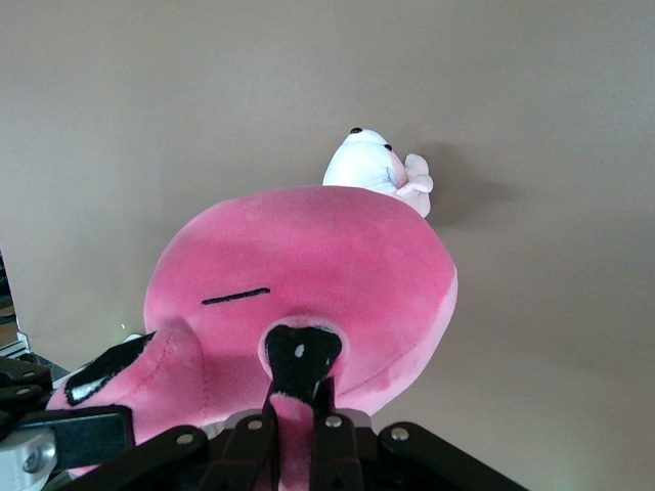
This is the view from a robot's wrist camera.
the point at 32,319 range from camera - 132.1 cm
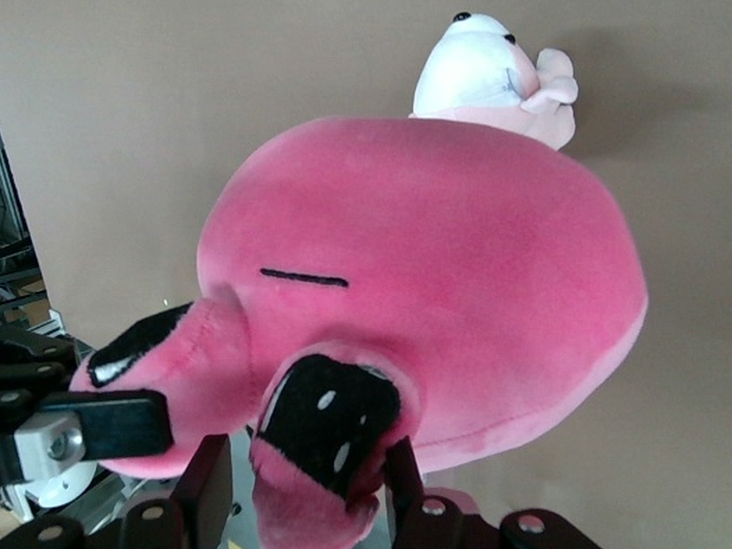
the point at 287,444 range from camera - 14.4 cm
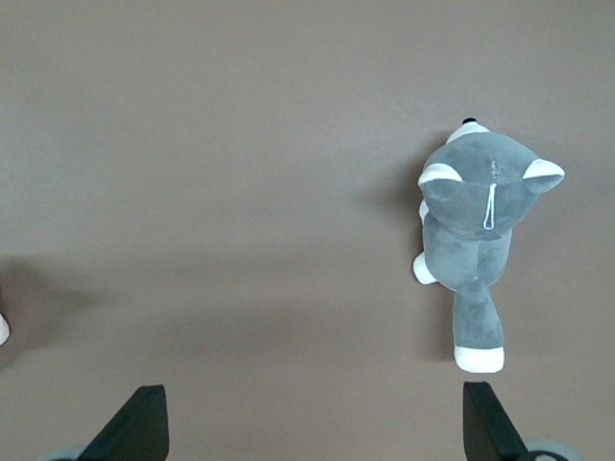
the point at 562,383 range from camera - 63.2 cm
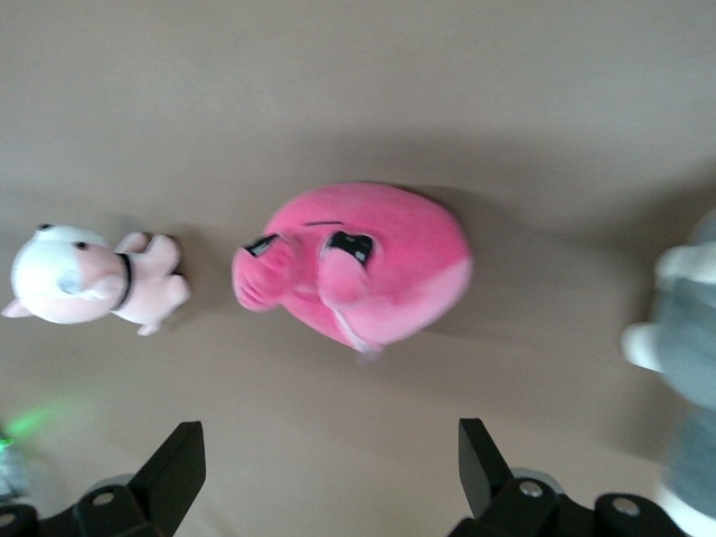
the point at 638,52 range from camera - 32.7 cm
